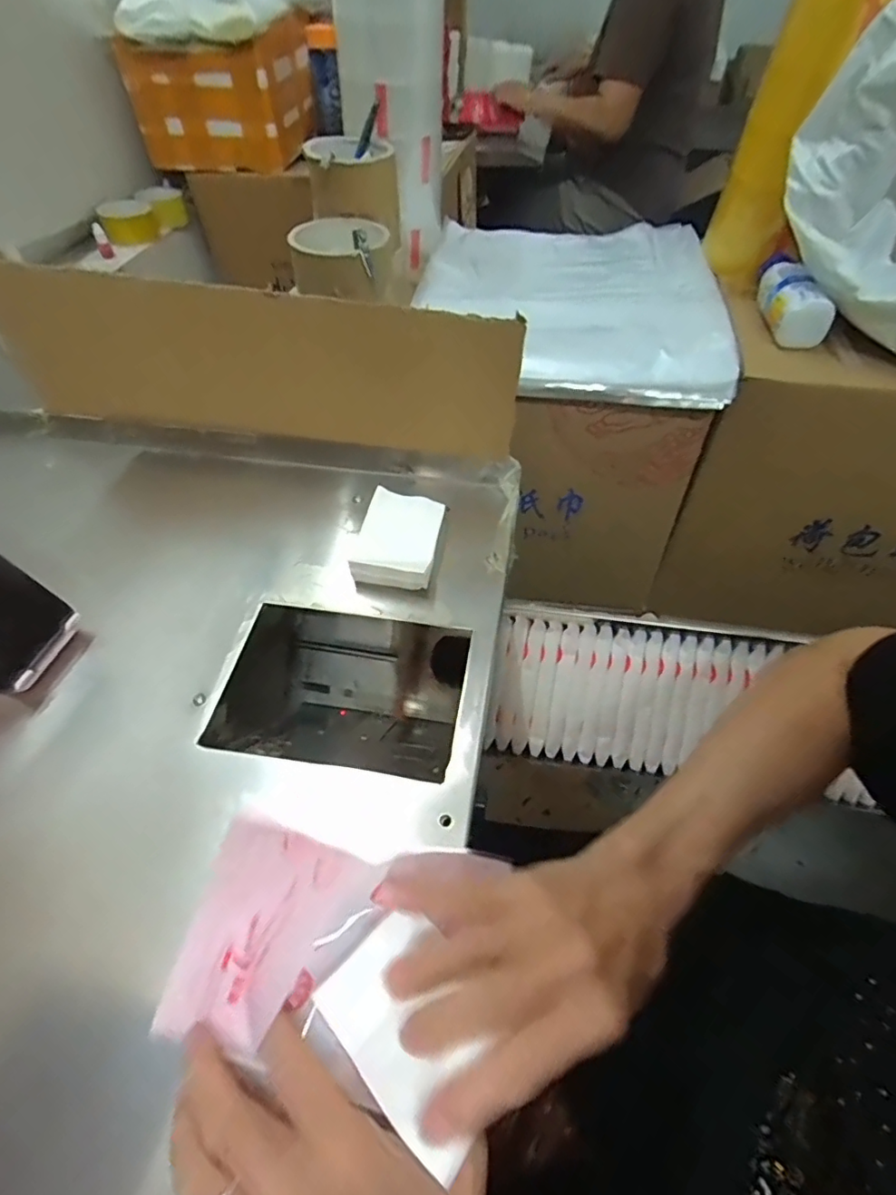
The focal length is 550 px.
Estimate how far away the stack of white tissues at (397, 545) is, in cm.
48.1
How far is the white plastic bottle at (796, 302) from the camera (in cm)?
56.6
